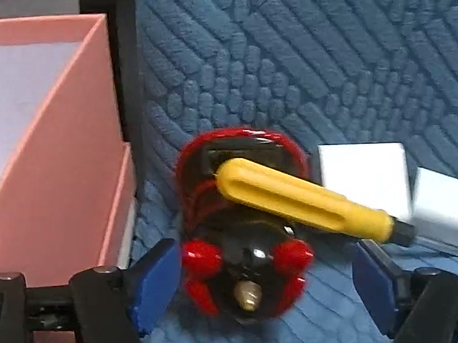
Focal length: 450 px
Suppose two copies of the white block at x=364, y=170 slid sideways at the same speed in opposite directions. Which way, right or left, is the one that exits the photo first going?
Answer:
right
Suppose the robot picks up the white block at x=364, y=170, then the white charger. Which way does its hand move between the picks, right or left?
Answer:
right
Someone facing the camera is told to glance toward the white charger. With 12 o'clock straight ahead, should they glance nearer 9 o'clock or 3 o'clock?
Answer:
9 o'clock
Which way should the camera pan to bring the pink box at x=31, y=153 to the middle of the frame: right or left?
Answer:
left
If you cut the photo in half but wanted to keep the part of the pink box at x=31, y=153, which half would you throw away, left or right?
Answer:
right
